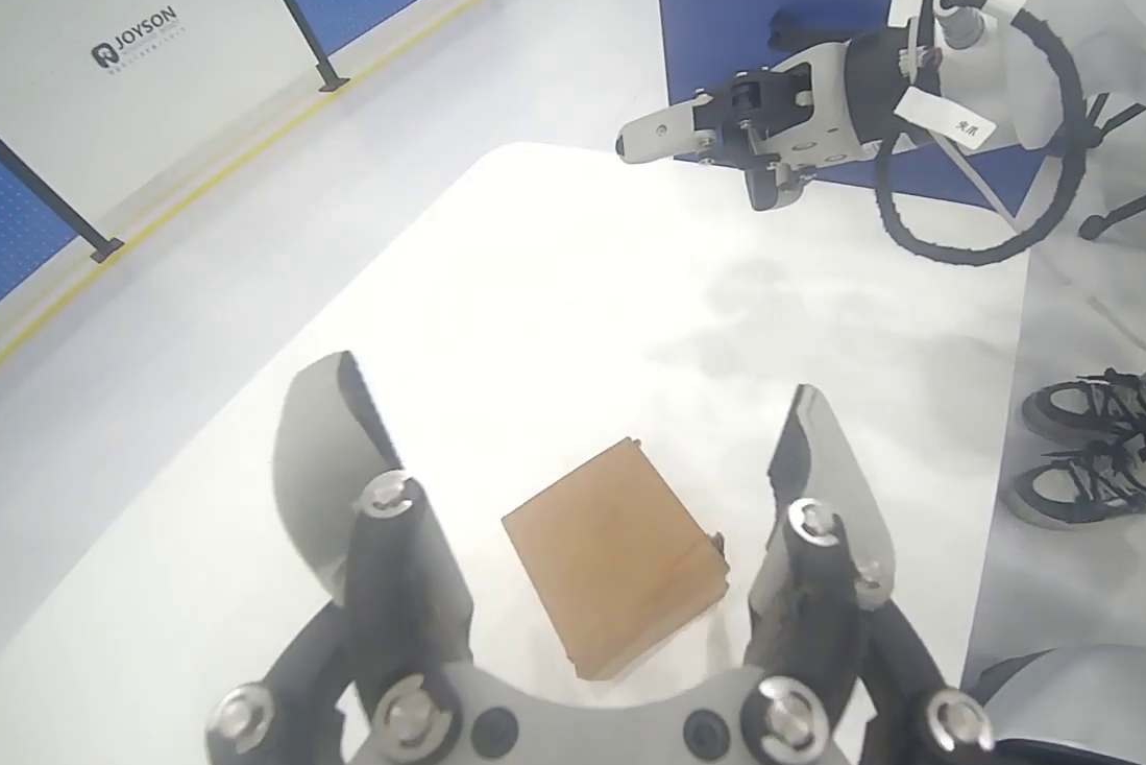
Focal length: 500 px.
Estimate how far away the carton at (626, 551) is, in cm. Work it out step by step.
Real size ≈ 7.7 cm
Endpoints: (544, 606), (688, 511)
Apparent size = √((688 - 544)² + (606 - 511)²) = 173 px
Depth = focal length × real size / apparent size = 500 × 7.7 / 173 = 22.3 cm
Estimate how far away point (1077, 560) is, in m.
0.854
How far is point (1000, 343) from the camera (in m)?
0.350
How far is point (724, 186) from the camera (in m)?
0.511
